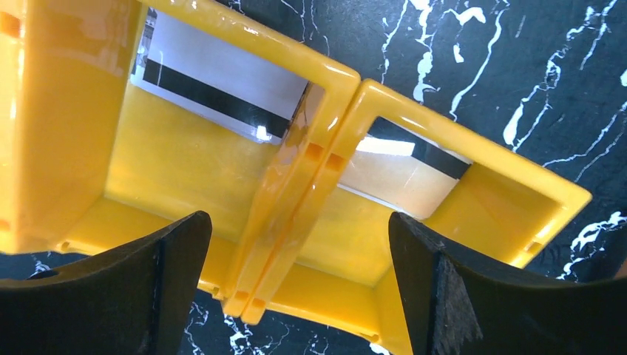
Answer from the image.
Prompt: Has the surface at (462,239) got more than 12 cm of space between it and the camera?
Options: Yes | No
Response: Yes

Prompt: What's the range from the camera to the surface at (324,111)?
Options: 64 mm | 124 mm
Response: 124 mm

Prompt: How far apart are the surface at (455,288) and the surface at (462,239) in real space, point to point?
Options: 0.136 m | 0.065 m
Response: 0.136 m

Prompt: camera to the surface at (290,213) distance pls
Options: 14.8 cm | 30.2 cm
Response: 14.8 cm

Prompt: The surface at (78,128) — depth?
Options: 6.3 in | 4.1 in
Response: 6.3 in

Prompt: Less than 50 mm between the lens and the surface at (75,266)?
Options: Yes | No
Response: No

